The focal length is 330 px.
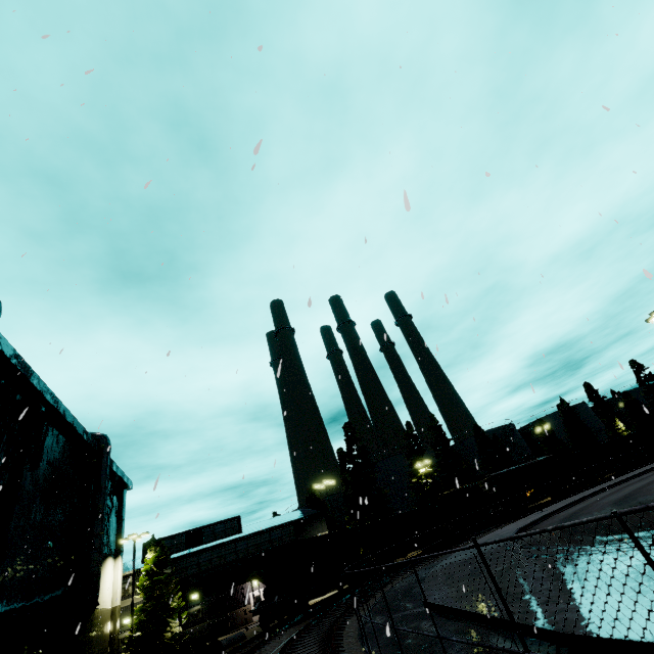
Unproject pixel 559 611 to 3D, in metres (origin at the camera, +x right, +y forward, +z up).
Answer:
(5.22, 7.34, -6.38)

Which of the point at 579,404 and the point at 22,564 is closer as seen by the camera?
the point at 22,564

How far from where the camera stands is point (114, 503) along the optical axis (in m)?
32.8

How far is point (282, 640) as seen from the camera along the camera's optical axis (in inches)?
688

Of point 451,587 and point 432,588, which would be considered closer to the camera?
point 451,587

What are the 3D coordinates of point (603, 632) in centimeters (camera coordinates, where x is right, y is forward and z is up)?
(487, 577, -538)

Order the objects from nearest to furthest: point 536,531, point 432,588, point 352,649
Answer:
point 536,531
point 352,649
point 432,588

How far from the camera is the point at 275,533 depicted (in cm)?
3806

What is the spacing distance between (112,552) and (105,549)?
2.29 m

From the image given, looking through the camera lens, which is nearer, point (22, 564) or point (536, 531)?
point (536, 531)

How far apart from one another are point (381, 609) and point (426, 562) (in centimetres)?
1500

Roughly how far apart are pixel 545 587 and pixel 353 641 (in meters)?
7.14

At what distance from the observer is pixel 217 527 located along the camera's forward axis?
39750 mm

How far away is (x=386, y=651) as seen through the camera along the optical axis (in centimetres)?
962

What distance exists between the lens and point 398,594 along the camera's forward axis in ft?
61.3

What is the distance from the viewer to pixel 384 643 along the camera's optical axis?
10484 mm

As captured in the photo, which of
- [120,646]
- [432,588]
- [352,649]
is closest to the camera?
[352,649]

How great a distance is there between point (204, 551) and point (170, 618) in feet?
21.8

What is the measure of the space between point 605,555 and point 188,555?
38340 millimetres

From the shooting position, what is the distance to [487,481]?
133ft

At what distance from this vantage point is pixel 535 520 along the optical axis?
95.2 feet

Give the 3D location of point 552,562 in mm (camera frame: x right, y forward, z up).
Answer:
(8188, 11883, -8559)

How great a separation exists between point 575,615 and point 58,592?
2811 centimetres
